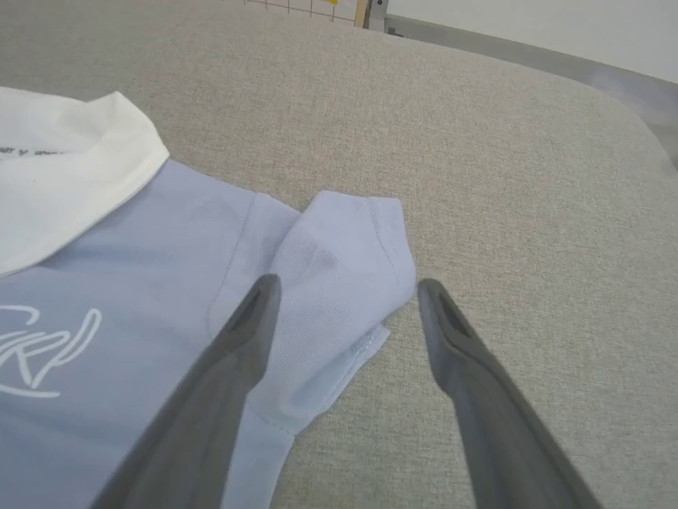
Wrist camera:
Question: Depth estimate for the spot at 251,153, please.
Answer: 22.1 cm.

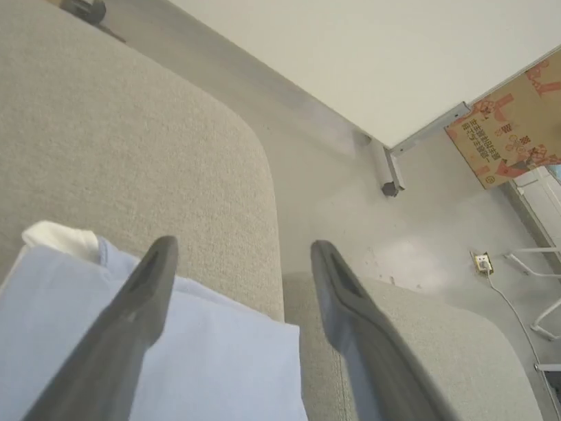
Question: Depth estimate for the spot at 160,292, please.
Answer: 8.6 cm.

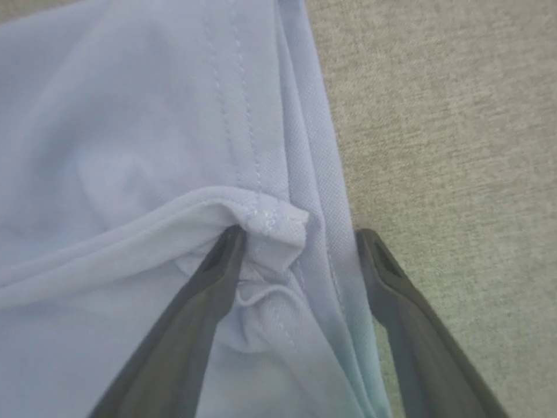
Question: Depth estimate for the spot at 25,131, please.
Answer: 10.5 cm.

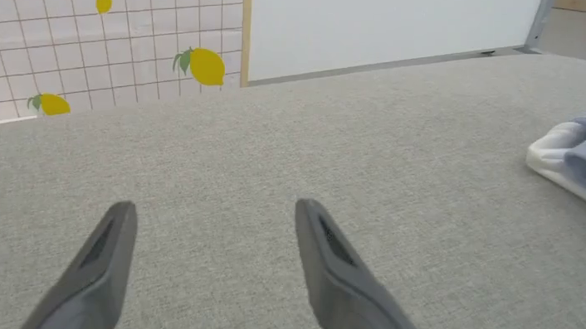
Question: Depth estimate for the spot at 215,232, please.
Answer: 21.1 cm.

